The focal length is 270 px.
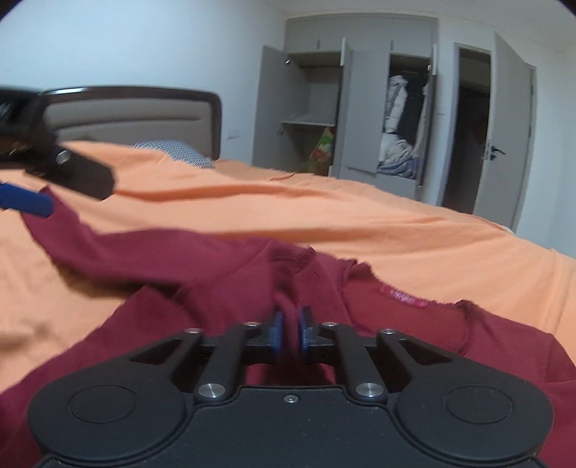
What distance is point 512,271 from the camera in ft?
1.122

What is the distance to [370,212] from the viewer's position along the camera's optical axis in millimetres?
526

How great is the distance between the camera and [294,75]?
9.274 feet

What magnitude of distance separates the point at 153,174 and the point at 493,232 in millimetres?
875

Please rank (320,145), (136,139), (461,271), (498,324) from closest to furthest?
1. (498,324)
2. (461,271)
3. (136,139)
4. (320,145)

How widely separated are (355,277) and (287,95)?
318.1 centimetres

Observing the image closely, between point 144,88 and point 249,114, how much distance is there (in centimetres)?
130.5

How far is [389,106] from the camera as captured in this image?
2.314 metres

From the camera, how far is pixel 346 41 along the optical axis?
1.915 meters

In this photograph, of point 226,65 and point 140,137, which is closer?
point 140,137

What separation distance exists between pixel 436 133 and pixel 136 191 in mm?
2500

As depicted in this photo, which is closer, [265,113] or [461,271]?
[461,271]

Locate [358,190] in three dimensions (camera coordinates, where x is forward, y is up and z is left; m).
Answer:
(1.313, 0.292, -0.336)

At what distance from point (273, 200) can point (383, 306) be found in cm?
36.4

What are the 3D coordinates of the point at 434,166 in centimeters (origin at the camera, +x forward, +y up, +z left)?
(219.8, 76.7, -134.0)

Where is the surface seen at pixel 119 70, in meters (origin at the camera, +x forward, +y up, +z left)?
(1.264, 1.220, 1.179)

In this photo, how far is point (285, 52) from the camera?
2.540 metres

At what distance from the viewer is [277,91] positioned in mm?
2694

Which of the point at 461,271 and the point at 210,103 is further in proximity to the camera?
the point at 210,103

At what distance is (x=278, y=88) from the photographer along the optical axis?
2.697m

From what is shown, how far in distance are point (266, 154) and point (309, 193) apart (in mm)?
2506

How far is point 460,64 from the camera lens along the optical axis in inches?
72.40

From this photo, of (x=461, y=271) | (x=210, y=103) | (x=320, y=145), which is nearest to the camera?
(x=461, y=271)
